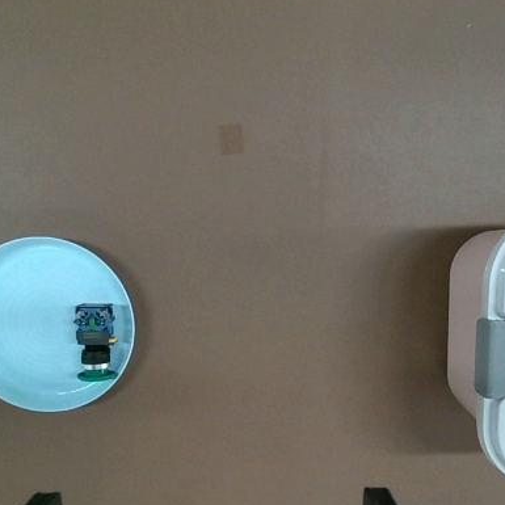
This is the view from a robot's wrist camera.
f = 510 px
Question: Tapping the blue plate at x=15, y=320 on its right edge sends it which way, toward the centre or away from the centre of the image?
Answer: away from the centre

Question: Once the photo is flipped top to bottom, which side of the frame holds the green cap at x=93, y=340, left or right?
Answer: left

